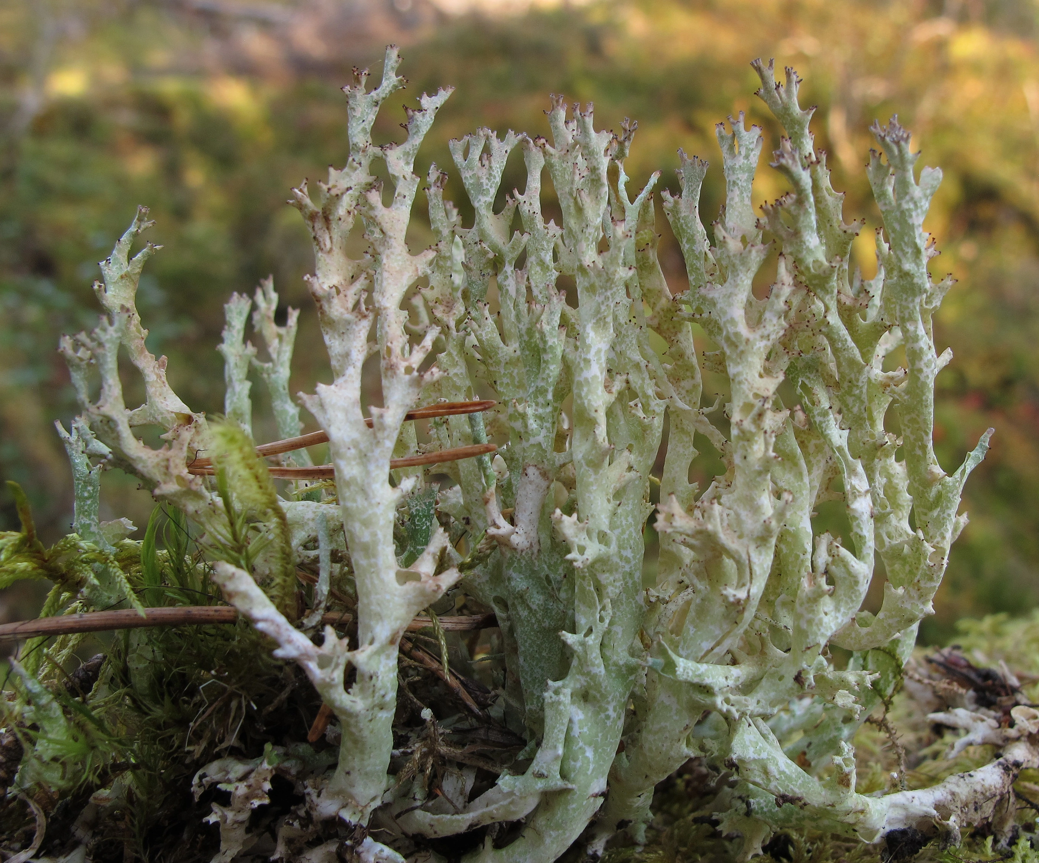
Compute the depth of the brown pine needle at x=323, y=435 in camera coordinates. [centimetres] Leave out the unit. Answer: 10.9
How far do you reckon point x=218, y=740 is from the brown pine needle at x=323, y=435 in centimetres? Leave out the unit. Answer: 3.3
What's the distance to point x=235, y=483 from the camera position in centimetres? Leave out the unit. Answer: 9.3
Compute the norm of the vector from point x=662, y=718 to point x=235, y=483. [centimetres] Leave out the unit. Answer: 4.6
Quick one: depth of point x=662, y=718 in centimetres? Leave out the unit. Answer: 9.6
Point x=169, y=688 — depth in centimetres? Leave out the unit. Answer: 10.1
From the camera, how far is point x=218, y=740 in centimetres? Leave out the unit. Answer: 9.6
